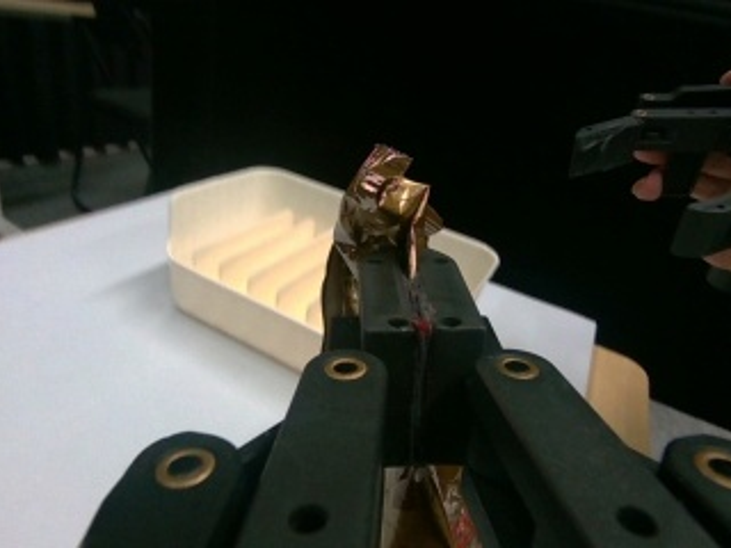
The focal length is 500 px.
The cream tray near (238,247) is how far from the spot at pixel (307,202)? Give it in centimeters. approx. 9.4 centimeters
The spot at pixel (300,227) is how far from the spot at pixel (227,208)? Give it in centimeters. approx. 6.4 centimeters
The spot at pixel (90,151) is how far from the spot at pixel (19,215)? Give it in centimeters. approx. 65.6 centimeters
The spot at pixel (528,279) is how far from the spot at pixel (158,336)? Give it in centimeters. approx. 73.3 centimeters
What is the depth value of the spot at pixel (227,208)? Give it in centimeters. approx. 42.2 centimeters
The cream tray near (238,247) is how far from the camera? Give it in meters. approx. 0.377 meters
